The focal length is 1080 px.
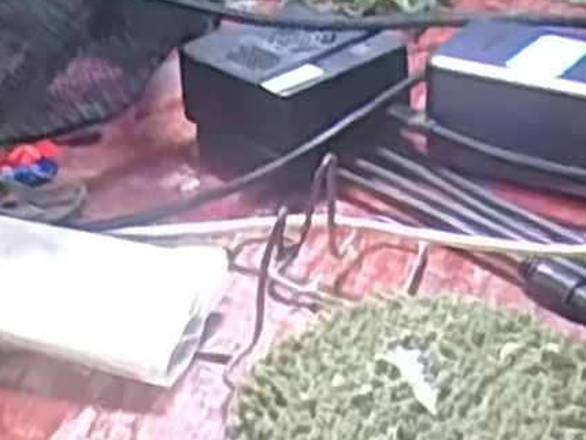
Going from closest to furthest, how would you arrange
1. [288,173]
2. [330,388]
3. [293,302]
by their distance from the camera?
1. [330,388]
2. [293,302]
3. [288,173]

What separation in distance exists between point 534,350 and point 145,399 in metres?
0.132

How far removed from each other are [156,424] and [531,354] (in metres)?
0.124

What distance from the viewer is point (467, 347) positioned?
29.5 cm

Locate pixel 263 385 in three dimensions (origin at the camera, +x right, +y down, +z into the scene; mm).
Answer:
(-8, 45, 295)

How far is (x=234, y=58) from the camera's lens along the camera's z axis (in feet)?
1.538

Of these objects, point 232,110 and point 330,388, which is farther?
point 232,110

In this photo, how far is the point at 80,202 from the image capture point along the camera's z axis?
465 millimetres

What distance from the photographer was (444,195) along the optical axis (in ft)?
1.453

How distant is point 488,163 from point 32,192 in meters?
0.197

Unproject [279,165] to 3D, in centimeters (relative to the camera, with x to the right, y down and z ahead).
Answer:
(-0.5, -2.3, 45.0)

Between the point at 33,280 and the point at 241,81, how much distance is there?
0.417ft

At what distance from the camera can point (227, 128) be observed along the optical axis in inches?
18.50

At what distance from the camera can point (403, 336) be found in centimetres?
30.0

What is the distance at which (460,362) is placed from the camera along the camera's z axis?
28.9cm

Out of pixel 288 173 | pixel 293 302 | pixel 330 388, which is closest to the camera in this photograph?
pixel 330 388

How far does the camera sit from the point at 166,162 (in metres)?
0.490

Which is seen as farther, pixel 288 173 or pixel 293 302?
pixel 288 173

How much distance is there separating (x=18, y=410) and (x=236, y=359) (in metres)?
0.074

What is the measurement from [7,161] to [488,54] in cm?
21.8

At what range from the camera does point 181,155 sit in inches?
19.44

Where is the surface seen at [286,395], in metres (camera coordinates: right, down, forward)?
(-0.002, 0.047, 0.288)
